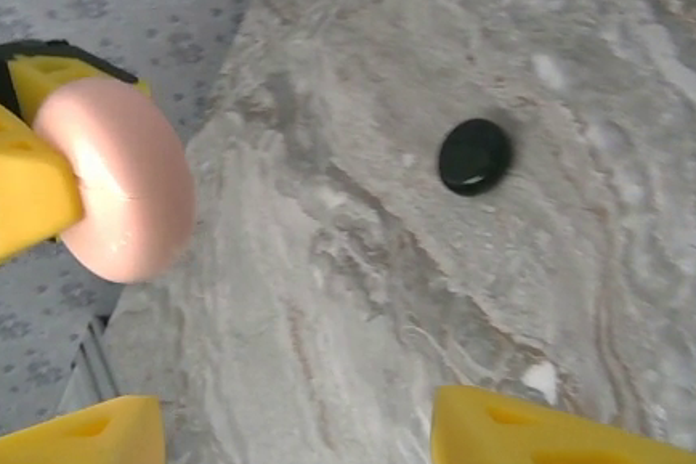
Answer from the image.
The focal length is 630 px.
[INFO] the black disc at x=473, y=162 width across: 47 millimetres.
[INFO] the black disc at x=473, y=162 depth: 375 millimetres.
